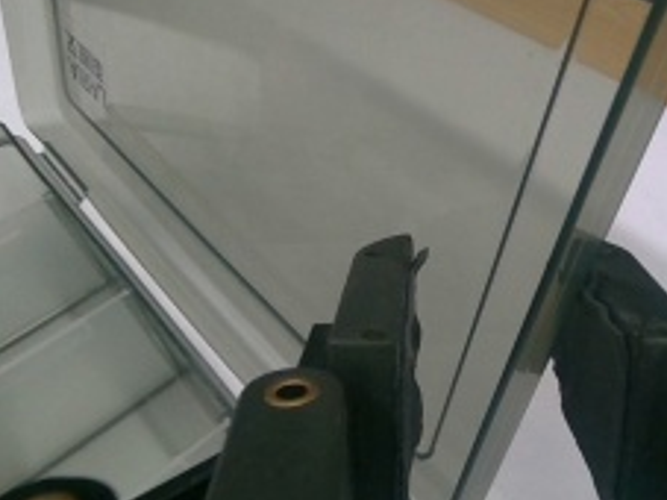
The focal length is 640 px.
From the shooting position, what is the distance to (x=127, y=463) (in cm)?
18.5

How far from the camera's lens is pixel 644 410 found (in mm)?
68

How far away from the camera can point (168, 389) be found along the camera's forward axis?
0.197 m

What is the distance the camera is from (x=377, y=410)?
73 mm

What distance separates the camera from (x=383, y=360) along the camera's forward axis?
7.3cm

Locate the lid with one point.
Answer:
(321, 86)

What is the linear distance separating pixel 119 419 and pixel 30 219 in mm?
62

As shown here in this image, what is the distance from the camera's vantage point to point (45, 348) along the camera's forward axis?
0.536ft

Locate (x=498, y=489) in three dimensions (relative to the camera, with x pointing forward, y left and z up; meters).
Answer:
(0.164, -0.043, -0.063)

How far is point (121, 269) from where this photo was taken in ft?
0.570

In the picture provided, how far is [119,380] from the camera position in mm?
185

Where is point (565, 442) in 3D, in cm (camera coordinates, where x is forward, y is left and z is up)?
(16.8, -6.4, -5.3)
